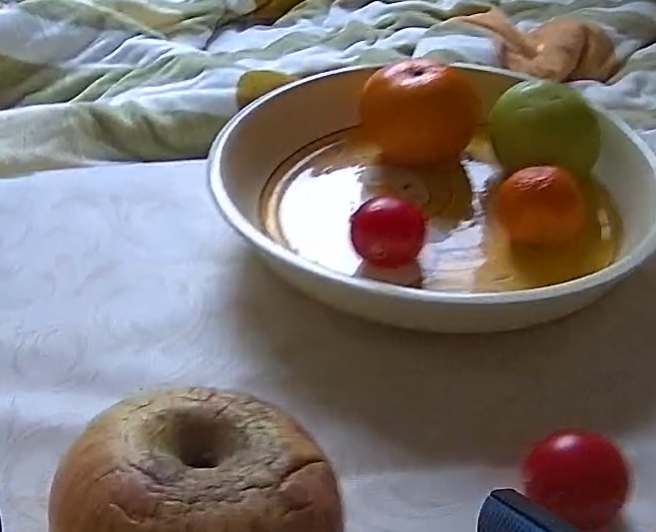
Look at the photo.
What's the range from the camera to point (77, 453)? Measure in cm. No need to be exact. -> around 16 centimeters
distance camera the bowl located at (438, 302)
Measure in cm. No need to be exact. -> around 23 centimeters
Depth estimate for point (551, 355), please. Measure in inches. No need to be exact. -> around 10 inches
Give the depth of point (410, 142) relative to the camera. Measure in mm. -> around 330 millimeters
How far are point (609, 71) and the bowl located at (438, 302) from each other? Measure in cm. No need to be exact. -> around 79 centimeters
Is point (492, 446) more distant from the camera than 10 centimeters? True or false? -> true
